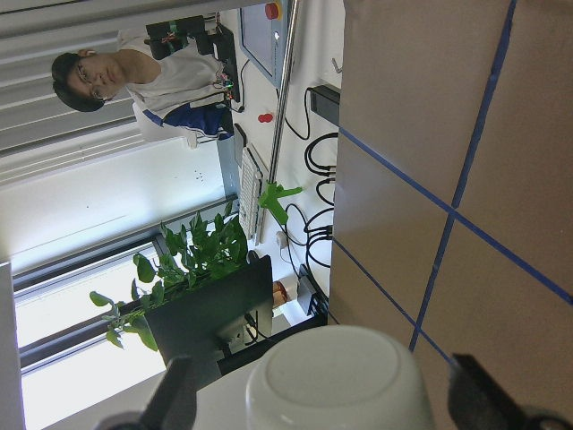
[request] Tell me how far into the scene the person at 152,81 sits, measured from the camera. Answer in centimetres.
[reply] ~145.9 centimetres
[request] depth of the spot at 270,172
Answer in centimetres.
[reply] ~95.5 centimetres
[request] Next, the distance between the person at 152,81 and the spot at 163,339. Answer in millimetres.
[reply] ~919 millimetres
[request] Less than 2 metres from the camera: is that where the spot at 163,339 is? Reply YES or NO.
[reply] YES
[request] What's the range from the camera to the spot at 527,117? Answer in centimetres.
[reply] ~37.4 centimetres
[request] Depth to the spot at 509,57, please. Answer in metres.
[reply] ~0.369 metres
